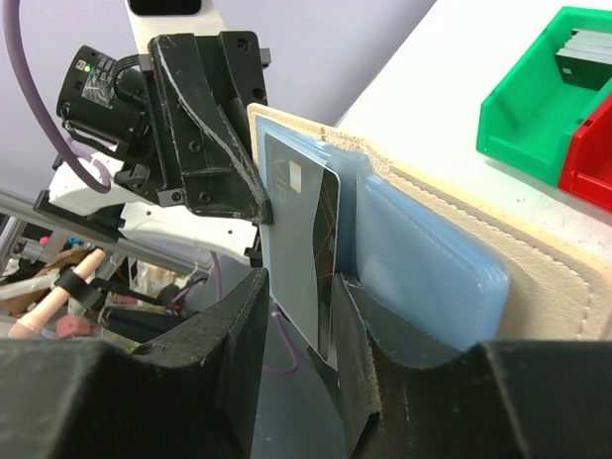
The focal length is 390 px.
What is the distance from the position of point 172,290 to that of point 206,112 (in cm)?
83.5

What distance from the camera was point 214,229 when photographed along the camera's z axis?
22.19 inches

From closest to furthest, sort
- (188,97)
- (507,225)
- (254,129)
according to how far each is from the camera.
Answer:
1. (507,225)
2. (254,129)
3. (188,97)

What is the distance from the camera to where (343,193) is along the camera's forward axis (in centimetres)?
12.5

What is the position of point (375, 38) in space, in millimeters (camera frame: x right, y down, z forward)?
(136, -373, 754)

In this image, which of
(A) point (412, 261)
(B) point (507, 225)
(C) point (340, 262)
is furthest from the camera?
(C) point (340, 262)

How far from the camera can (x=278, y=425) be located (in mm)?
604

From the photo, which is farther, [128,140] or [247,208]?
[128,140]

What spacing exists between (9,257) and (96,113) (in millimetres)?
751

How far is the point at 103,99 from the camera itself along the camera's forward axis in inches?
10.79

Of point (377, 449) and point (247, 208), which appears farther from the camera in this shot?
point (247, 208)

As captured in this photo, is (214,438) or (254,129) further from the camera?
(254,129)

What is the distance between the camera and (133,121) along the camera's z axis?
0.288 m

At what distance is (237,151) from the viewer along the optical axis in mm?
190

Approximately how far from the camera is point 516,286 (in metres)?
0.081

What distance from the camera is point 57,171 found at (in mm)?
490

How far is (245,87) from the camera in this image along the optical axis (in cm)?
21.8

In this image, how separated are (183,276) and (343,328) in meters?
0.910

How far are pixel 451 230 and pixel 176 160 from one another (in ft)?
0.633

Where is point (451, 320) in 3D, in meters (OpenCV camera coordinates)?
(0.035, 0.022, 0.093)

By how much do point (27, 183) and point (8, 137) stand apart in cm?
8.3

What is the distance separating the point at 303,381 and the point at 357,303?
54.3cm

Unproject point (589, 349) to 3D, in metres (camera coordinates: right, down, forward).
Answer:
(0.025, 0.010, 0.034)
